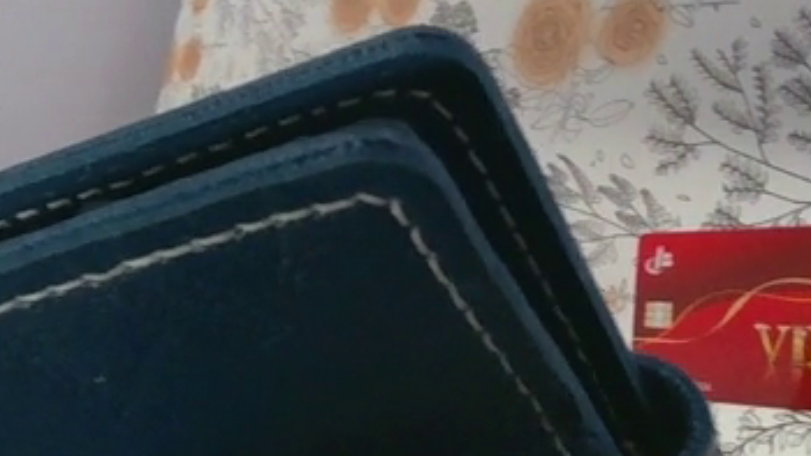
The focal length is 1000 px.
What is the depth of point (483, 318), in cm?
7.2
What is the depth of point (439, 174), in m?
0.064
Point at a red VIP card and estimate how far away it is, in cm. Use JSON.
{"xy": [758, 297], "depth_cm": 30.2}
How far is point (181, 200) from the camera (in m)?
0.066
